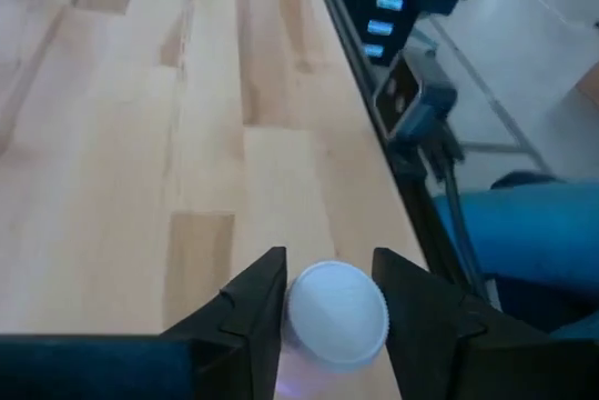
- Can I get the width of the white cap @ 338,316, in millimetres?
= 26
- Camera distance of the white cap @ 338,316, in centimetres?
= 8.7
